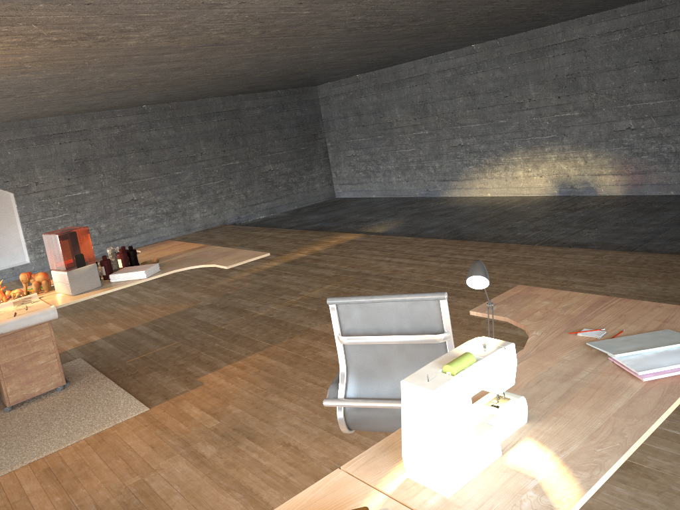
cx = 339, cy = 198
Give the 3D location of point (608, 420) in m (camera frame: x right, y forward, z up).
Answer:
(0.72, 1.56, -0.59)

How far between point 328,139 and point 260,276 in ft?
22.6

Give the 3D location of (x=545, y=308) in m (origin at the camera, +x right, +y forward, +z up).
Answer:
(0.85, 2.43, -0.46)

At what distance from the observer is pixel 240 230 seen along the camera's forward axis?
1071 cm

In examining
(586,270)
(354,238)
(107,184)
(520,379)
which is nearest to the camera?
(520,379)

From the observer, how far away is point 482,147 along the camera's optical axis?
10.2 m

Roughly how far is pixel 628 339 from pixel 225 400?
2.62 meters

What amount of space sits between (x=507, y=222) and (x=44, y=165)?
747 centimetres

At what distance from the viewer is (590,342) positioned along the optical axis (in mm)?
2007

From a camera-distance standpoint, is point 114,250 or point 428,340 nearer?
point 428,340

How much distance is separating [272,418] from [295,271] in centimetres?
345

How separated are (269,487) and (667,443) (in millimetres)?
1813

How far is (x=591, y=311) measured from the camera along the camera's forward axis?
7.60 ft

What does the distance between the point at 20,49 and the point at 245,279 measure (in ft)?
11.8

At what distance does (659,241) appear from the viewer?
5.90 m

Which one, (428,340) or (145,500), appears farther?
(145,500)

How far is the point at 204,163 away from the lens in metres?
11.6

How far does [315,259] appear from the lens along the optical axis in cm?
730

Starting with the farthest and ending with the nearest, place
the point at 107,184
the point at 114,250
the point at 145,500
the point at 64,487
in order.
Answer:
the point at 107,184, the point at 114,250, the point at 64,487, the point at 145,500

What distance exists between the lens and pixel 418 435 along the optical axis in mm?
1396

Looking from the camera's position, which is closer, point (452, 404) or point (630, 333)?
point (452, 404)

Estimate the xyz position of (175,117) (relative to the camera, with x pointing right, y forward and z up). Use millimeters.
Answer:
(-3139, 11193, 1544)

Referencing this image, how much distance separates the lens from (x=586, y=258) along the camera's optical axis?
216 inches
